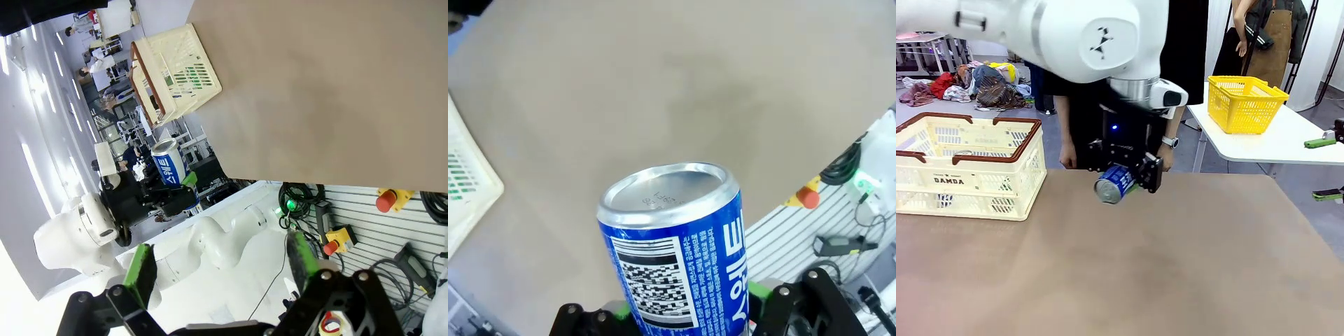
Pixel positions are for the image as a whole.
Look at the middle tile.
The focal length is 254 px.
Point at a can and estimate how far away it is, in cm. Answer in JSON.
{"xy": [675, 245], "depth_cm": 7.6}
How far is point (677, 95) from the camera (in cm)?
35.4
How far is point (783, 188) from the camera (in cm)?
41.2
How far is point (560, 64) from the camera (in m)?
0.319
